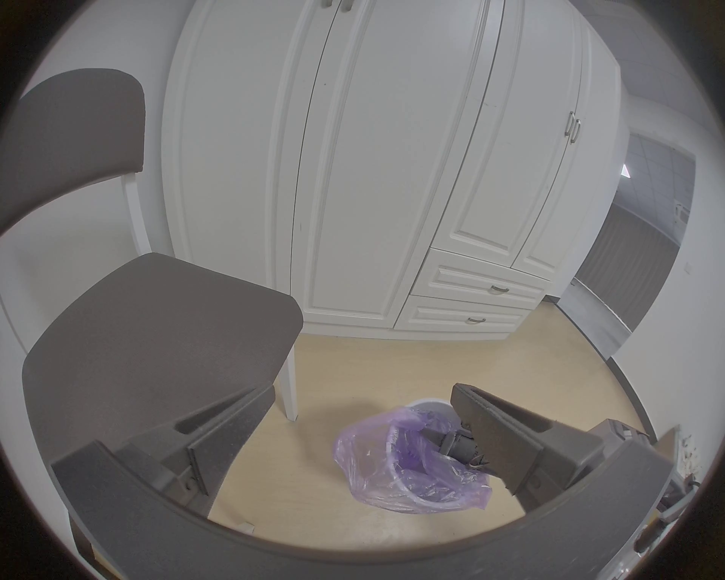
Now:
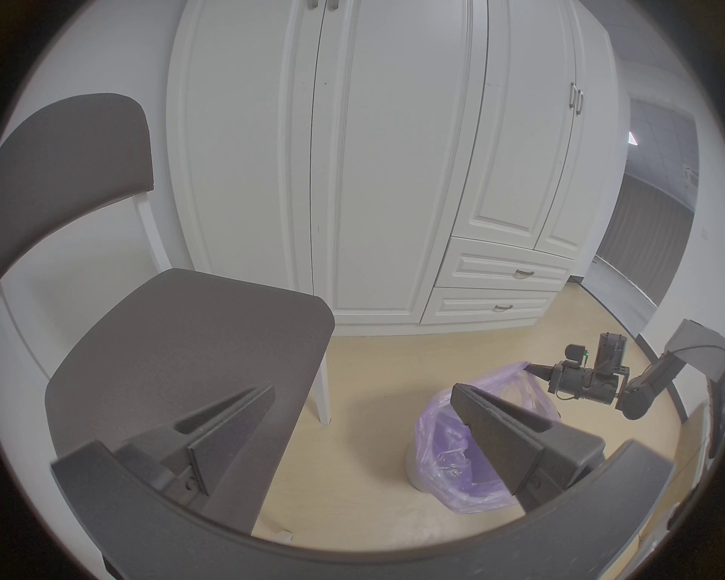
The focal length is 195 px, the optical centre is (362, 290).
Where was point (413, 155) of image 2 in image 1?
[402, 164]
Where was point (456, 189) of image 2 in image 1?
[440, 203]
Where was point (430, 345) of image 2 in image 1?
[401, 350]
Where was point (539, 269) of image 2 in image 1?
[515, 286]
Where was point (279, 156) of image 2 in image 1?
[270, 151]
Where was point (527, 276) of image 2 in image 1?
[502, 293]
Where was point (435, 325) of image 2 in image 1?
[408, 332]
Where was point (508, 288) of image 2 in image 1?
[482, 302]
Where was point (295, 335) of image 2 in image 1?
[263, 331]
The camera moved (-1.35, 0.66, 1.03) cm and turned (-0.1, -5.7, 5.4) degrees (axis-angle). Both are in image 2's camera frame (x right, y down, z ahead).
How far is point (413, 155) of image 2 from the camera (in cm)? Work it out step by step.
In image 1: (402, 164)
Lens distortion: too large to triangulate
Depth ≈ 40.3 cm
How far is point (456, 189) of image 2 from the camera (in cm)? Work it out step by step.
In image 1: (440, 203)
Lens distortion: too large to triangulate
Depth ≈ 45.9 cm
